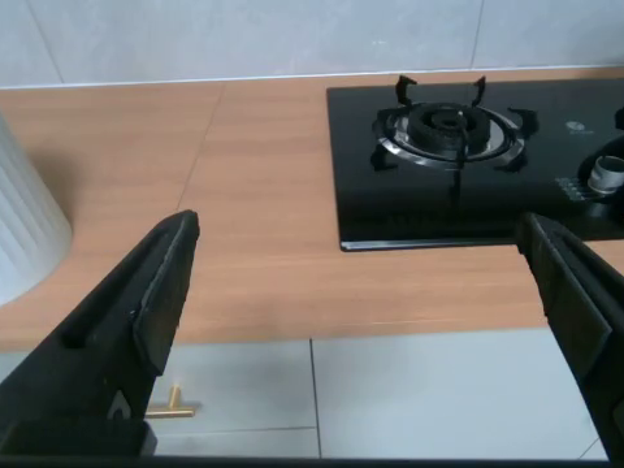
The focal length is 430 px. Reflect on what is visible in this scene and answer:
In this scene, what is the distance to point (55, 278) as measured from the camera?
1.409 ft

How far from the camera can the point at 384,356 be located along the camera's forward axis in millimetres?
404

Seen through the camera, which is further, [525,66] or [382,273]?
[525,66]

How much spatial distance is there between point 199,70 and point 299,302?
0.610 m

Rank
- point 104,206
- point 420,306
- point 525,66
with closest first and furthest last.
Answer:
point 420,306 < point 104,206 < point 525,66

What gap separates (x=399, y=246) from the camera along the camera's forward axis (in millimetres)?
442

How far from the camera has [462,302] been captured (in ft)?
1.280

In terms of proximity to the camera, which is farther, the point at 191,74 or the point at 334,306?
the point at 191,74

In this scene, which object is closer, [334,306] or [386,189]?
[334,306]

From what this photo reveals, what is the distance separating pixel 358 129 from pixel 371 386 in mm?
352

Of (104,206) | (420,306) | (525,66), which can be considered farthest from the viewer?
(525,66)

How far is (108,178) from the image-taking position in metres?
0.548

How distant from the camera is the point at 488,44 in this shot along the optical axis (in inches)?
31.28

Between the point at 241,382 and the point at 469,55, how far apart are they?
2.390 ft

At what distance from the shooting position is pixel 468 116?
23.69 inches

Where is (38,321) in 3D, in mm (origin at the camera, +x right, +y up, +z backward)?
(-250, -80, -394)

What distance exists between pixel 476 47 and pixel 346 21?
0.833 ft

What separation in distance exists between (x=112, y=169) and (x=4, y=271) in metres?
0.197

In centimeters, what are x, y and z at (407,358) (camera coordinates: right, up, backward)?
(9.2, -11.9, -40.5)

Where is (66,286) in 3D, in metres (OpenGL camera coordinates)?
(-0.239, -0.051, -0.419)

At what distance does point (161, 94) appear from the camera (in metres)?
0.723

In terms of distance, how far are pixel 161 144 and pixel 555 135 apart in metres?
0.557

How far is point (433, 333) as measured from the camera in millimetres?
380
